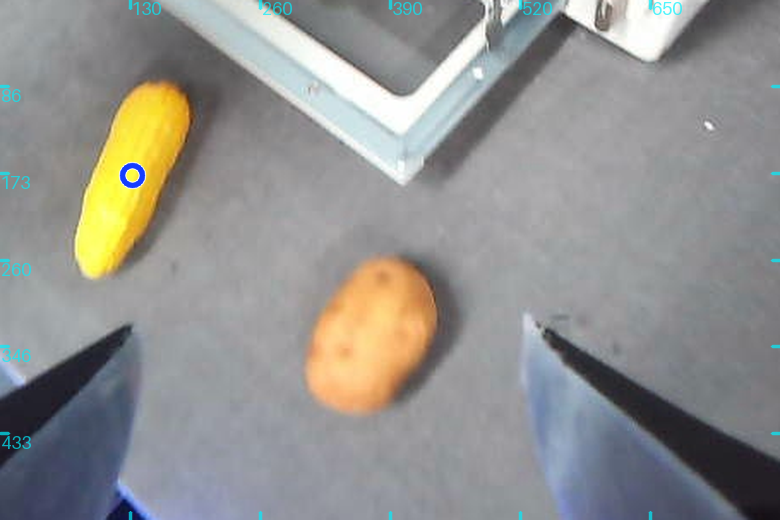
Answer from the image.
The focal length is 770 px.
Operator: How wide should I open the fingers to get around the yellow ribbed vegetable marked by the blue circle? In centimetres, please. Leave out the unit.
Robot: 4.5
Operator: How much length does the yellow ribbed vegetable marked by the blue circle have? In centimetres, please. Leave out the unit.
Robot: 13.6
